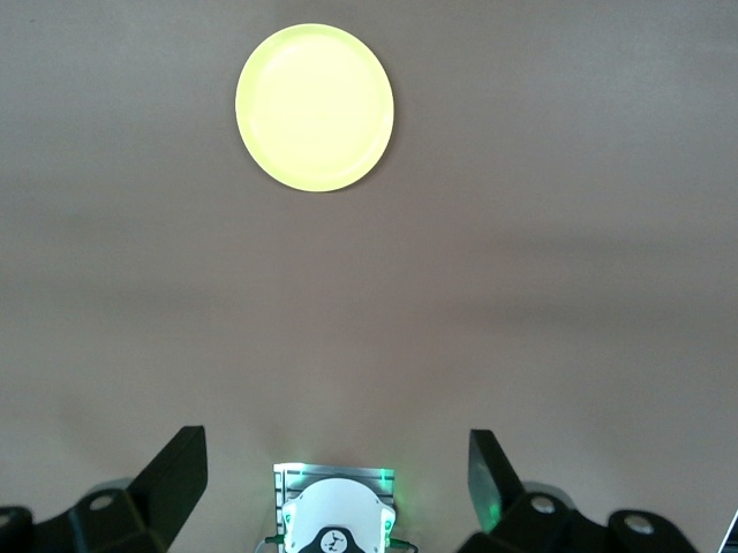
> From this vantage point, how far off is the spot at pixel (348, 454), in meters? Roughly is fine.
0.71 meters or so.
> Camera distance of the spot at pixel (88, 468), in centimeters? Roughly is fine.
About 73 centimeters.
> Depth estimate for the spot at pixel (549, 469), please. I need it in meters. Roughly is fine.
Close to 0.71 meters.
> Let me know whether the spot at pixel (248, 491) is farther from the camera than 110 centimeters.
no
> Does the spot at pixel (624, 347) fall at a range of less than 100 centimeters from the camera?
yes
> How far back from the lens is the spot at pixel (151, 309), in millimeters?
Roughly 629 millimeters from the viewpoint.
